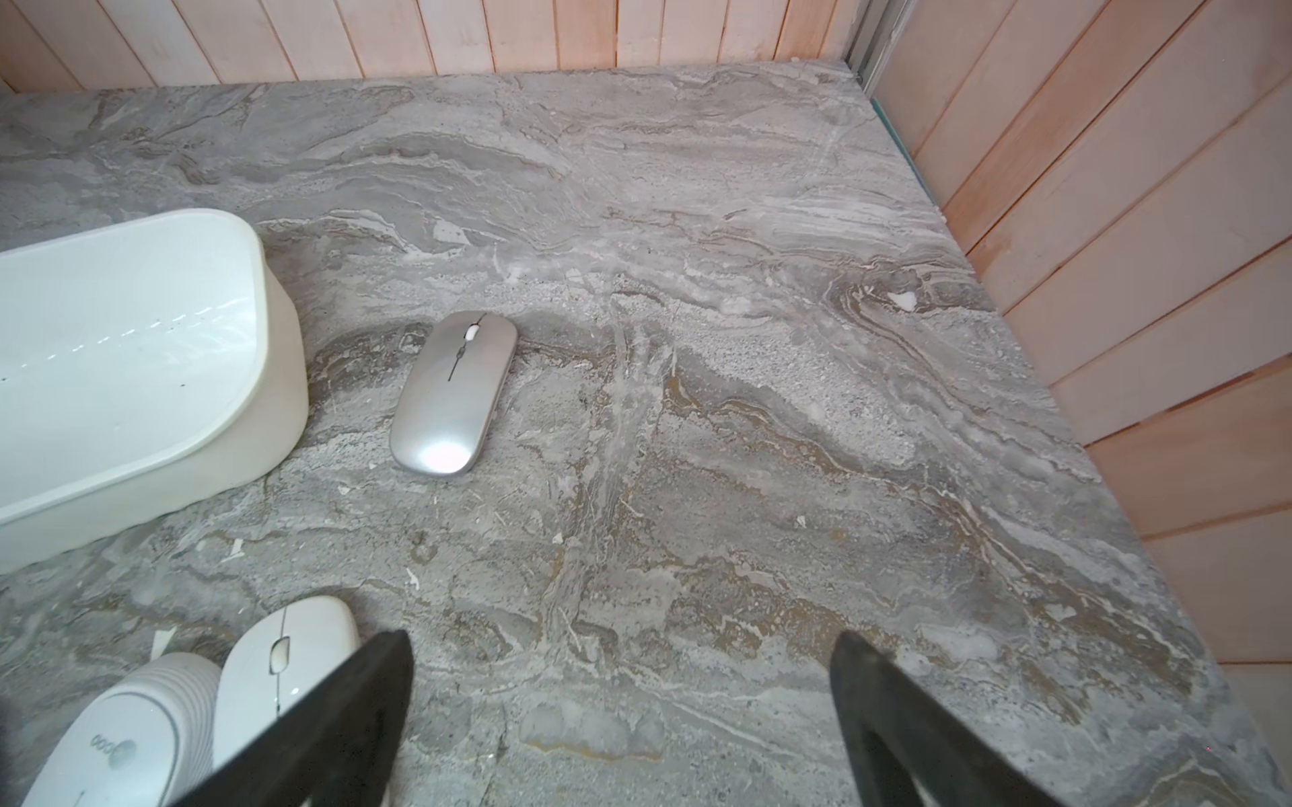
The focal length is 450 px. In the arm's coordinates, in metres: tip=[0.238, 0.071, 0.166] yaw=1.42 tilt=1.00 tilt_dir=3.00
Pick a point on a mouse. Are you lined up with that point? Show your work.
Mouse: at (451, 393)
Going straight down, the gripper lands at: (623, 673)
Error right in the image ≈ -0.107 m
Error up in the image ≈ 0.137 m
Image right, in the arm's axes = (cos(yaw), sin(yaw)) = (cos(1.42), sin(1.42)) = (0.150, 0.989)
Image up, in the arm's axes = (-sin(yaw), cos(yaw)) = (-0.989, 0.150)
Move = error right * image right + error up * image up = -0.107 * (0.150, 0.989) + 0.137 * (-0.989, 0.150) = (-0.152, -0.085) m
Target = tip + move = (0.238, 0.071) + (-0.152, -0.085) = (0.086, -0.014) m
Length of the move = sqrt((-0.152)^2 + (-0.085)^2) = 0.174 m
Lined up (within 0.02 m)? 0.174 >= 0.02, so no
